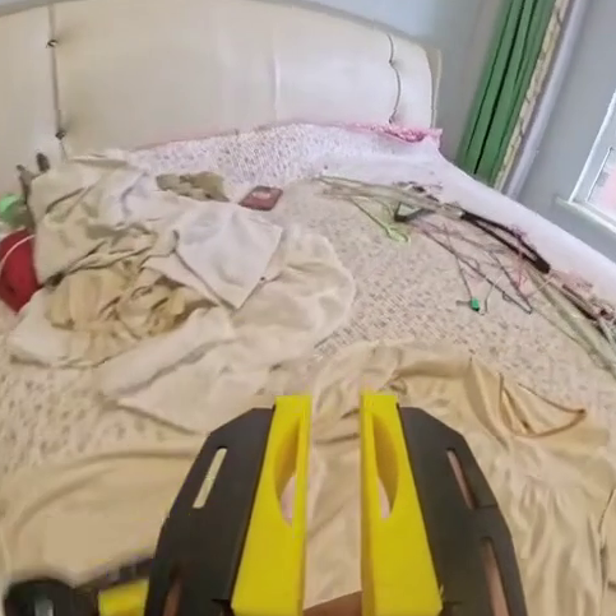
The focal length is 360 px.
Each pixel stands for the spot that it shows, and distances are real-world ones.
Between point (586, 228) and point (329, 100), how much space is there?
5.836 ft

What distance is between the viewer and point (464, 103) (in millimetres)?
2096

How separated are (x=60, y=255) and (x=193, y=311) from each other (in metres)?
0.27

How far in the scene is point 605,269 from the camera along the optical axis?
1.13m

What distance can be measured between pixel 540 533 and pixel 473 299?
54.5cm

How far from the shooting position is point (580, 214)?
190.9 cm

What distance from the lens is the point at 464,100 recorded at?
6.815ft

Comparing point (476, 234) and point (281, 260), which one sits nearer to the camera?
point (281, 260)

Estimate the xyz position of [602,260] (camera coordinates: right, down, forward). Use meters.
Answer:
(1.223, -0.281, 1.219)

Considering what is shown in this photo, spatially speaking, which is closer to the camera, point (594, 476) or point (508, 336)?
point (594, 476)

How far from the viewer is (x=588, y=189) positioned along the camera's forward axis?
1.95 m

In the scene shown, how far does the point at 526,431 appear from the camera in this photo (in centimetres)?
47.2

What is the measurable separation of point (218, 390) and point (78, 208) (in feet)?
1.40

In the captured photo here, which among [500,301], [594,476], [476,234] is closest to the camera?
[594,476]

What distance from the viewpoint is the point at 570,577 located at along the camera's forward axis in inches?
10.82

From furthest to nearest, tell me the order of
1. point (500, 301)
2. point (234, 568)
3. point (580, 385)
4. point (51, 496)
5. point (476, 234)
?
1. point (476, 234)
2. point (500, 301)
3. point (580, 385)
4. point (51, 496)
5. point (234, 568)

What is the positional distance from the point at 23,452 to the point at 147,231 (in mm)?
367

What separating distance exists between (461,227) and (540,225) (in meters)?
0.55

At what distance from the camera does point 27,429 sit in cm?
38.3

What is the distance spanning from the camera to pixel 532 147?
1.93 m

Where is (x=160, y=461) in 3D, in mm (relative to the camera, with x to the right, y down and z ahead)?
(-171, 163, 359)

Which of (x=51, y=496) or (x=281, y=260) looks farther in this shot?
(x=281, y=260)

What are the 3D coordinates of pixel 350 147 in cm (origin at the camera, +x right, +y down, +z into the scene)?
(16.1, -67.2, 144.1)
